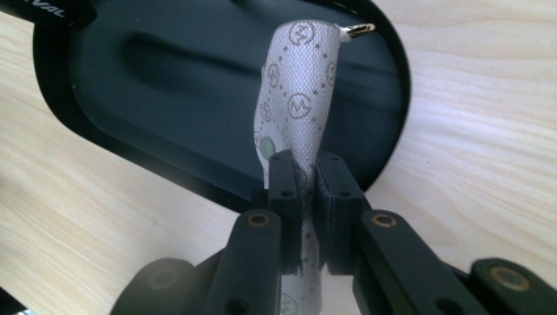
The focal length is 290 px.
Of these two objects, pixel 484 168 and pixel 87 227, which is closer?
pixel 484 168

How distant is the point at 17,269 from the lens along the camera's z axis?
290 millimetres

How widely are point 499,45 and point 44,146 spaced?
377 millimetres

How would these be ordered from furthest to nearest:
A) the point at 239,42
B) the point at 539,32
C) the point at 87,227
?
1. the point at 87,227
2. the point at 239,42
3. the point at 539,32

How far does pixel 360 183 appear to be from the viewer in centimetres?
18.8

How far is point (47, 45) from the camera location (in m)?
0.242

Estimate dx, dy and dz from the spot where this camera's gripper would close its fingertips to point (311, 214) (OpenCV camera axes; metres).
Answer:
(0.003, 0.013, -0.015)

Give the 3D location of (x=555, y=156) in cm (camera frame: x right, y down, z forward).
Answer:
(15.4, 0.0, 15.7)

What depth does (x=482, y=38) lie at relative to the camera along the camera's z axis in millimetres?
166

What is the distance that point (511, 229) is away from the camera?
6.47 inches

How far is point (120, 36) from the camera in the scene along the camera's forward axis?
24.4 centimetres

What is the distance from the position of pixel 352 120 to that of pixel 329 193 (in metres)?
0.119

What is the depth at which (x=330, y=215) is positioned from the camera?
0.256 ft

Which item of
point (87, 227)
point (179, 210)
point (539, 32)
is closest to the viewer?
point (539, 32)

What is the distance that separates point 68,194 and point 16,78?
0.133m

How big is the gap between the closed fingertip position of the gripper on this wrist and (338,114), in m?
0.092

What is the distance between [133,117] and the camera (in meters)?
0.243

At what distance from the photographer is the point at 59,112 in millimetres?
235

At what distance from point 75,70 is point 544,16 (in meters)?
0.349

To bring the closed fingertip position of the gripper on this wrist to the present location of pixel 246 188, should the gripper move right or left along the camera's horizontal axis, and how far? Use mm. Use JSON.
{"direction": "left", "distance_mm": 32}

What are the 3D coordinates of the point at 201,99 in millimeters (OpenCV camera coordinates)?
(-59, -45, 222)

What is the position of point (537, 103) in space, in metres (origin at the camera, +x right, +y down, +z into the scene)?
(0.146, -0.030, 0.159)

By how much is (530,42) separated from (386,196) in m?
0.117

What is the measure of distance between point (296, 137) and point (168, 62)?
0.177 metres

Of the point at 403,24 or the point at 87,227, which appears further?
the point at 87,227

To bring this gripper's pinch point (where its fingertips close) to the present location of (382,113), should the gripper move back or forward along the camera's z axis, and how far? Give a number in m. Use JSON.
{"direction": "forward", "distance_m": 0.071}
